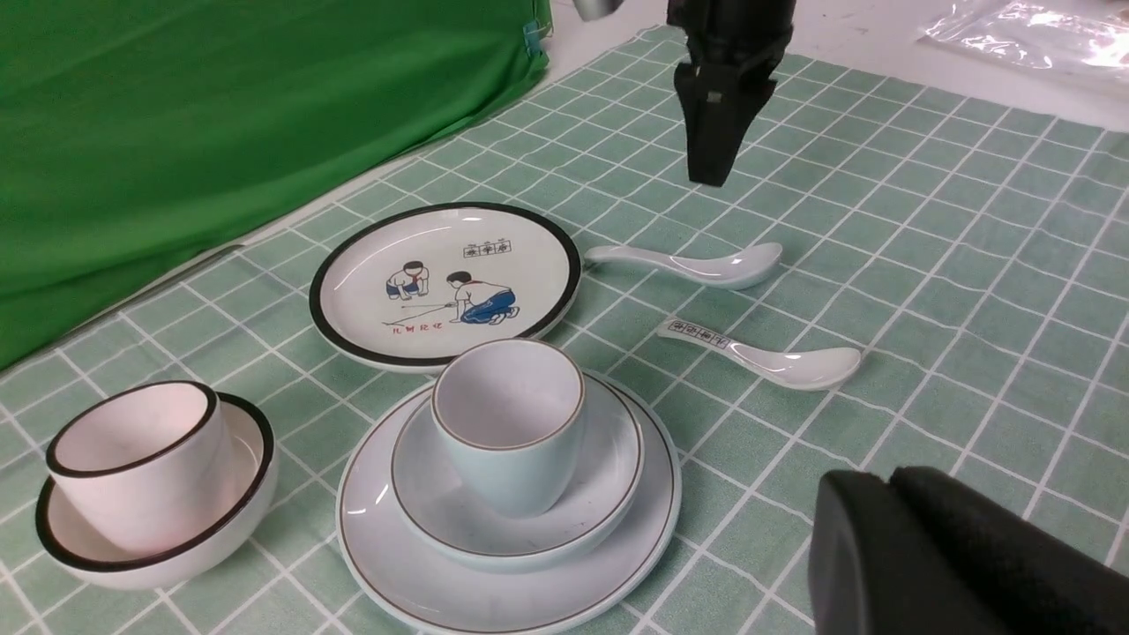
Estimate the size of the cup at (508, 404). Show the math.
Actual size ≈ 8.8 cm
Endpoints: (508, 339), (508, 516)
Size in the image = 516 - 339 = 177 px
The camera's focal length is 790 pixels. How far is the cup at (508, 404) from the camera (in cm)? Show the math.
Depth = focal length × actual size / size in the image = 790 × 8.8 / 177 = 39.3 cm
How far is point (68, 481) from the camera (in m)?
0.351
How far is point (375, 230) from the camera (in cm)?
61.1
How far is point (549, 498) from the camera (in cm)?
39.2
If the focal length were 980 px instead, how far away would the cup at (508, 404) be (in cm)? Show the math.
Depth = focal length × actual size / size in the image = 980 × 8.8 / 177 = 48.7 cm
